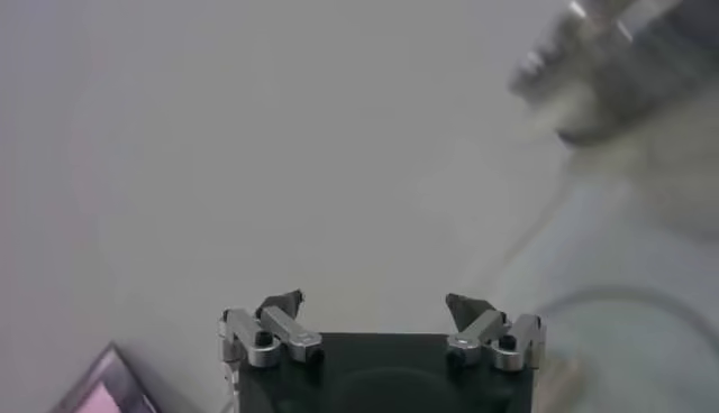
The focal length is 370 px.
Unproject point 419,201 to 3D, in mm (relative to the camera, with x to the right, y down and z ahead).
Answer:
(100, -11, 637)

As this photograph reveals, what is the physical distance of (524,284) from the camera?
0.537 m

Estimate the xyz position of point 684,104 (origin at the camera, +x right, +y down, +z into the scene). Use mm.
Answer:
(215, -68, 243)

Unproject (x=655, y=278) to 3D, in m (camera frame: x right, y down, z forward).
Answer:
(0.286, 0.069, 0.355)

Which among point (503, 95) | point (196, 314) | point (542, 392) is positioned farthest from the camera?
point (196, 314)

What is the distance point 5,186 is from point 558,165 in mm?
1020

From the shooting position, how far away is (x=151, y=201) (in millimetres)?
678

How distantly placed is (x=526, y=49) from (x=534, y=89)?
1.156 feet

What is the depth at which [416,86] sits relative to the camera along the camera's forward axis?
62.3 cm

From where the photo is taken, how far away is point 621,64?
245 millimetres

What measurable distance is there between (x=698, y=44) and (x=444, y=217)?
0.436 meters

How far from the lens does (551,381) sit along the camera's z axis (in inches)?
14.94

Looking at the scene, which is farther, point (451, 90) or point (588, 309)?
point (451, 90)

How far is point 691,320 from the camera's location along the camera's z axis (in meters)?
0.301

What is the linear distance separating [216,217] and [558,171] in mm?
601

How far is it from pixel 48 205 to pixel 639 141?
2.996 feet

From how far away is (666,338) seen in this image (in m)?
0.308

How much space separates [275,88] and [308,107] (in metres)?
0.067

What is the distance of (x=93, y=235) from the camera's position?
2.274 feet

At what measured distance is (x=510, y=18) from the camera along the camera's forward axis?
601 mm

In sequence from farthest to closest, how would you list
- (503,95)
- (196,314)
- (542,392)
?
(196,314) > (503,95) > (542,392)

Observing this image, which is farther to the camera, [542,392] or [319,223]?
[319,223]

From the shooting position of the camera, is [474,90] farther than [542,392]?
Yes
